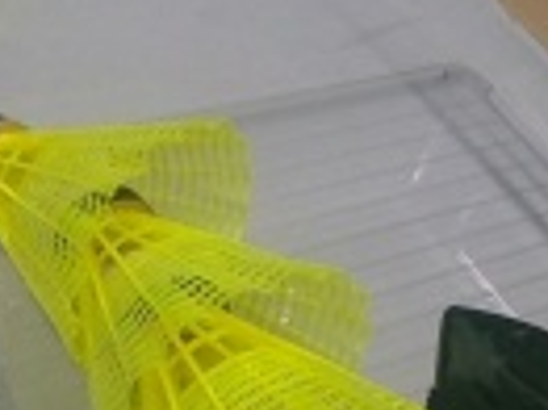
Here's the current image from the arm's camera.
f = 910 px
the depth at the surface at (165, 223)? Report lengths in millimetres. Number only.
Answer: 198
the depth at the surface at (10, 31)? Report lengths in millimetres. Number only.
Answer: 299
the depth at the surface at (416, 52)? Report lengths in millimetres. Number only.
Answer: 356
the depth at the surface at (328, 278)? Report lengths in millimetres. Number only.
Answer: 181
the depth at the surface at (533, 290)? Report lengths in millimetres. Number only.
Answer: 284
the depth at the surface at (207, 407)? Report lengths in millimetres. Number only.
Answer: 159
